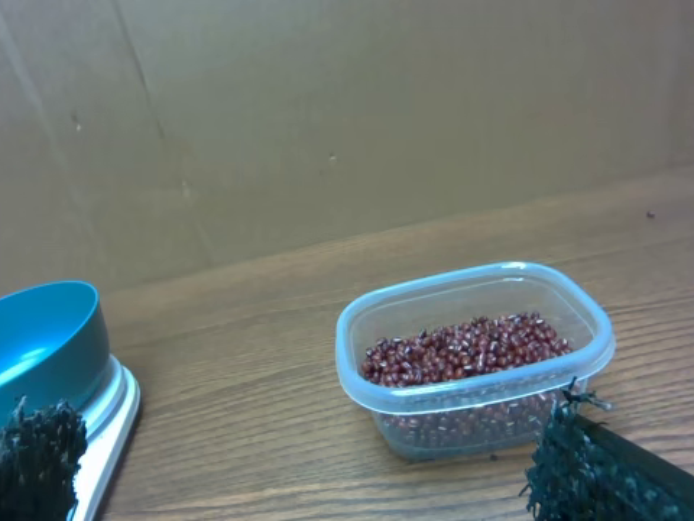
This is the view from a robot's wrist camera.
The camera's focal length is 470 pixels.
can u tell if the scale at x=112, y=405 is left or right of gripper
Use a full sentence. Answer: To grasp the scale, the jaws have to slide left.
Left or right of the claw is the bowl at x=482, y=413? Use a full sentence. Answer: In the photo, the bowl at x=482, y=413 is found to the right of the gripper.
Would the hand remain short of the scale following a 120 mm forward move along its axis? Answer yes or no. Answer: yes
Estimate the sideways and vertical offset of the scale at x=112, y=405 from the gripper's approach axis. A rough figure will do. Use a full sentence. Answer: To line the gripper up with the scale at x=112, y=405 in its own frame, it should move 162 mm to the left and 187 mm down.
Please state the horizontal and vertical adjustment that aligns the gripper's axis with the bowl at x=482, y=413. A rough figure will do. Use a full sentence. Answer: The in-plane displacement from the gripper axis to the bowl at x=482, y=413 amounts to 92 mm to the right and 116 mm down.
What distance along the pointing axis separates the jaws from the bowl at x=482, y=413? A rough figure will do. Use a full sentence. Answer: Along the gripper's pointing direction, the bowl at x=482, y=413 lies ahead of the fingertips by 130 mm.
